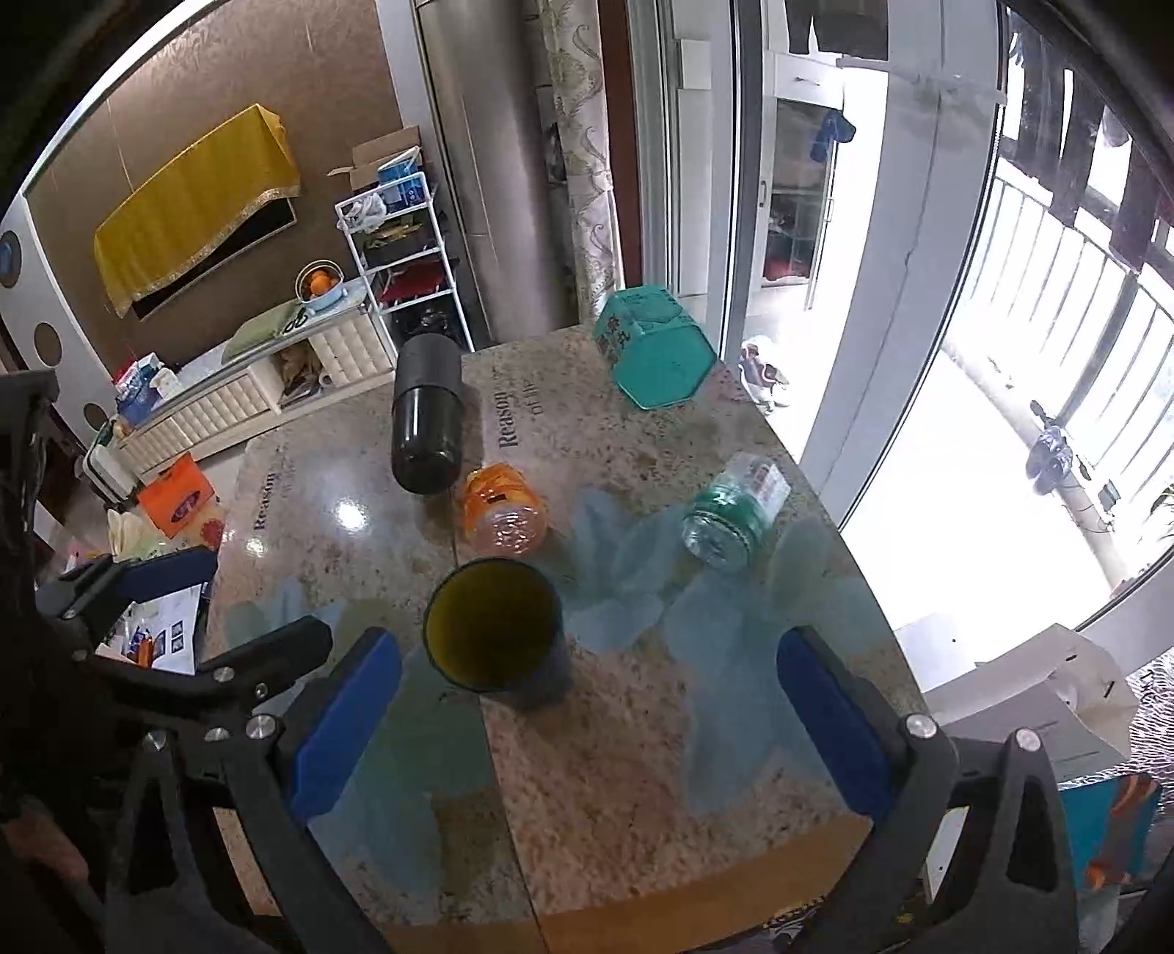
[INFO] shallower of the green plastic bottle at x=731, y=514 and the black cylinder at x=425, y=409: the green plastic bottle
[INFO] max dimension of the green plastic bottle at x=731, y=514: 95 millimeters
[INFO] sensor-to-cup at x=495, y=607 distance: 265 millimeters
